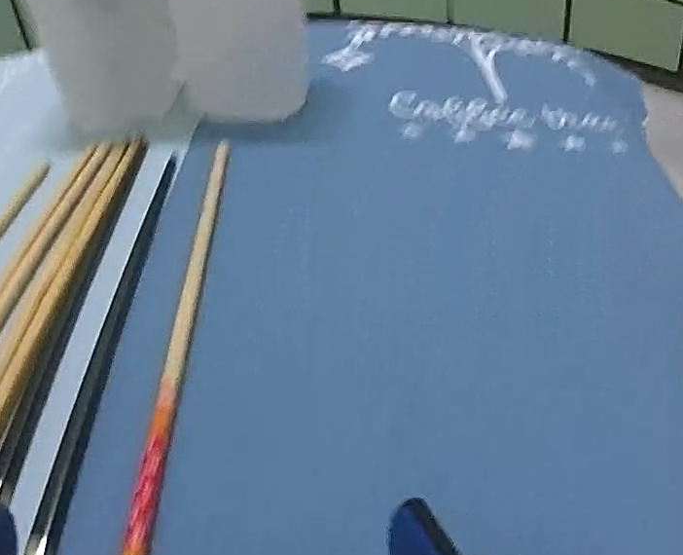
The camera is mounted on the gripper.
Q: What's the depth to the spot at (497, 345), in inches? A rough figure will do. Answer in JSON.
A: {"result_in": 8}
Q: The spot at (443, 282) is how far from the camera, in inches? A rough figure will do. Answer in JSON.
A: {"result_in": 8}
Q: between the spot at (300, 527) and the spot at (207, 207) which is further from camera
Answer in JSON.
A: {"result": "spot at (207, 207)"}
